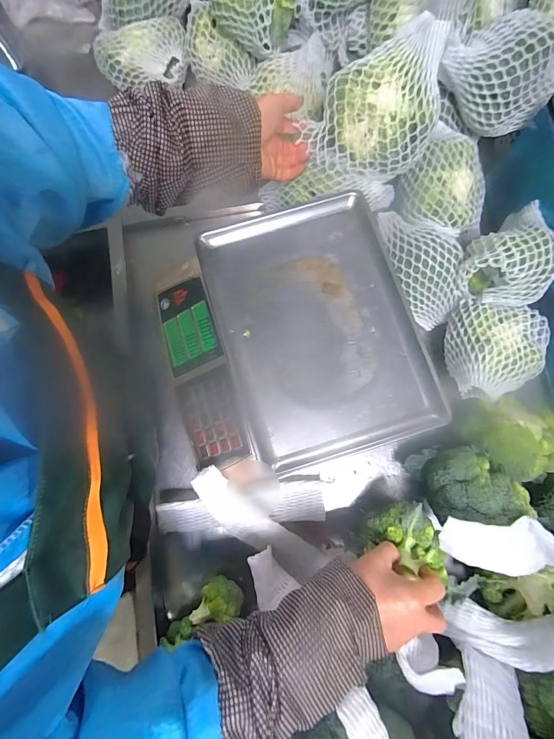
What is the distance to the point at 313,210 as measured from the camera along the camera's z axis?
0.468m

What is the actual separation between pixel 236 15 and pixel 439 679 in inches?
33.69

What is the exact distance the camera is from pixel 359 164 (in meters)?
0.455

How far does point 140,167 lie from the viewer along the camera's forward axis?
1.115 ft

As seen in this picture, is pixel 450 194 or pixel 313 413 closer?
pixel 313 413

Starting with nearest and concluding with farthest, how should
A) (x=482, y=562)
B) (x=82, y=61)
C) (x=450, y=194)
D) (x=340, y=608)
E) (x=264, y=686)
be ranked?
(x=264, y=686) < (x=340, y=608) < (x=482, y=562) < (x=450, y=194) < (x=82, y=61)

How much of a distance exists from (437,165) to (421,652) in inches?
24.23

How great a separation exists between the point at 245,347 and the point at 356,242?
211 millimetres

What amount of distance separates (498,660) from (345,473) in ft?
0.848

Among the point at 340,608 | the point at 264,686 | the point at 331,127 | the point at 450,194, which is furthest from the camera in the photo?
the point at 450,194

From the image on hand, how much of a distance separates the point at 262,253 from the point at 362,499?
39.2cm

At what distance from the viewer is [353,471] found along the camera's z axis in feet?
1.716

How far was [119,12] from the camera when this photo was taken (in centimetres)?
54.8

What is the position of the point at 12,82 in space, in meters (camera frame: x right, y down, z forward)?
(-0.209, -0.226, 0.265)

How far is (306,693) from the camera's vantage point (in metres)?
0.301

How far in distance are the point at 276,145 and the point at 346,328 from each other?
26.6 cm

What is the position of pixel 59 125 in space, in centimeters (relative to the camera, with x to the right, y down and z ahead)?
(-19.0, -21.3, 29.4)

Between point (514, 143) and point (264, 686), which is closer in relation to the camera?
point (264, 686)

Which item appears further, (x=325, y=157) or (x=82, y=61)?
(x=82, y=61)

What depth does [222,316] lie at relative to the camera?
445mm

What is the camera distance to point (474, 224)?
532 millimetres

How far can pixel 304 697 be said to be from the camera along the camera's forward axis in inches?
11.78

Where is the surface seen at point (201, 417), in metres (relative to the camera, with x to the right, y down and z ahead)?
(-0.108, 0.068, 0.484)
